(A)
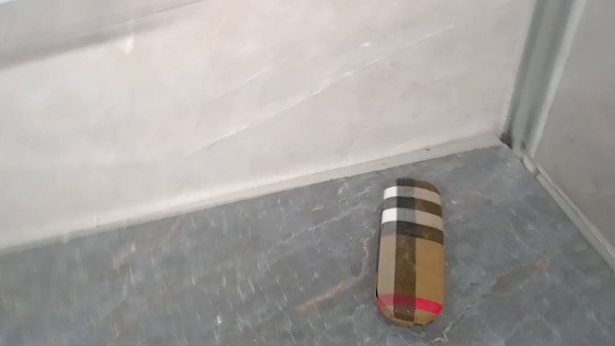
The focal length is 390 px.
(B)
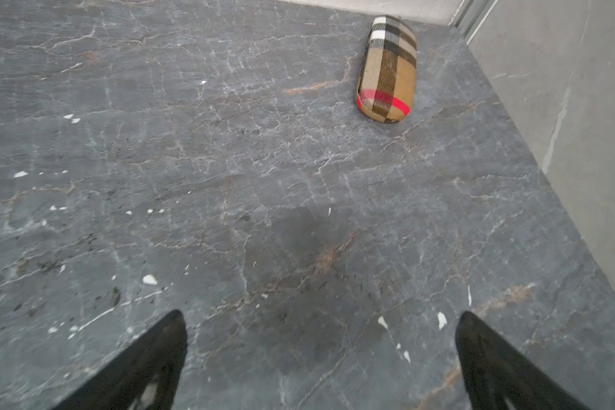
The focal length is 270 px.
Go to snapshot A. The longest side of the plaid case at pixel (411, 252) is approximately 141 millimetres.
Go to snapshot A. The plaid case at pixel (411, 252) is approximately 59 millimetres in width.
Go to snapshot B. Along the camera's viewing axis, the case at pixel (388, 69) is 291 millimetres out.
